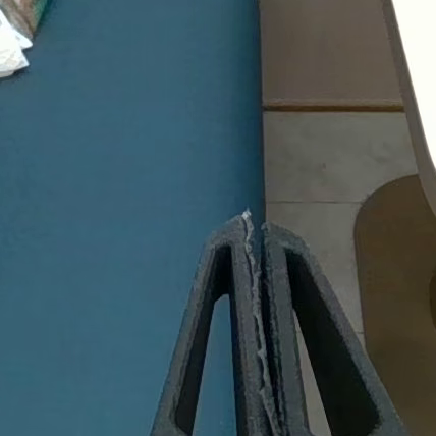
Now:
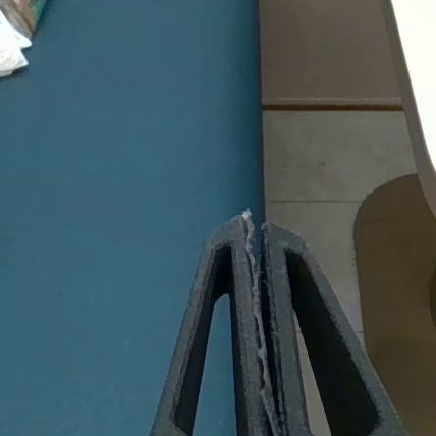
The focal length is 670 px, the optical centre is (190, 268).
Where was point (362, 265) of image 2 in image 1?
[362, 266]
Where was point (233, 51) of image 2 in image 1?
[234, 52]
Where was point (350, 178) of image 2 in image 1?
[351, 179]
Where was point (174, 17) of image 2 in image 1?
[175, 18]
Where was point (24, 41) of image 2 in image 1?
[25, 41]
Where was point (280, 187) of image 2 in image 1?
[280, 188]
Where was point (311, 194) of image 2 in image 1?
[311, 194]
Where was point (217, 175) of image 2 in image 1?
[217, 176]
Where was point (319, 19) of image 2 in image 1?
[319, 21]
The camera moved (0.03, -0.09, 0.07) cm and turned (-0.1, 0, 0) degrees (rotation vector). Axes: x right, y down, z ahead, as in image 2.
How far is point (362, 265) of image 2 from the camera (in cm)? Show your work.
Match in image 1: (362, 266)
Lens distortion: small
With the camera's turn undone = (362, 266) rotated by (0.1, 0, 0) degrees = (362, 265)
Disparity in x = 362 - 362 = 0 px, too small to triangulate
Estimated depth ~ 133.5 cm
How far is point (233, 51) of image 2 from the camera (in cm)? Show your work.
Match in image 1: (234, 52)
Lens distortion: small
With the camera's turn undone = (234, 52) rotated by (0.1, 0, 0) degrees = (234, 51)
Disparity in x = 234 - 233 = 1 px, too small to triangulate
Estimated depth ~ 101.4 cm
